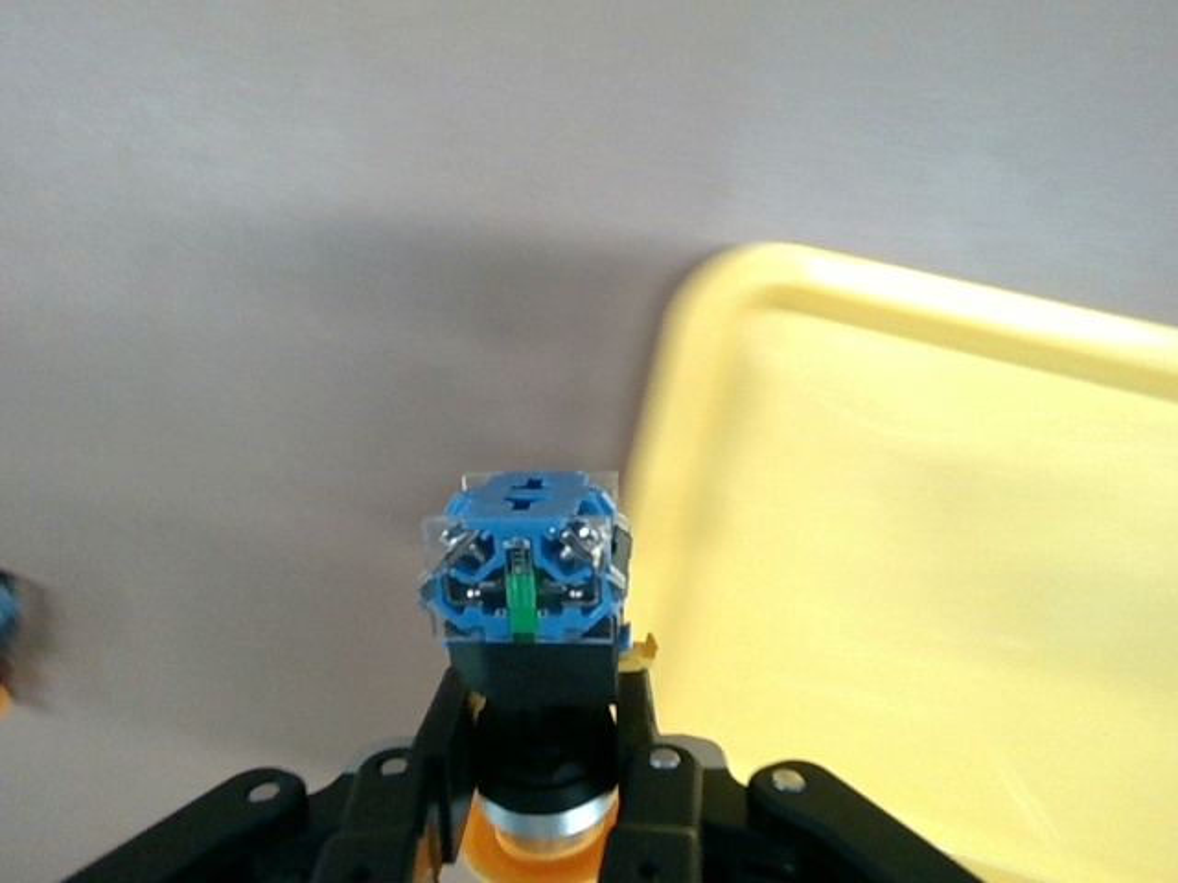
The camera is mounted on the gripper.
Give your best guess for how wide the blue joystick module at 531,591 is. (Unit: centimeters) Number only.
4

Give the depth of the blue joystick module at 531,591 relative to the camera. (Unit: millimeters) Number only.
119

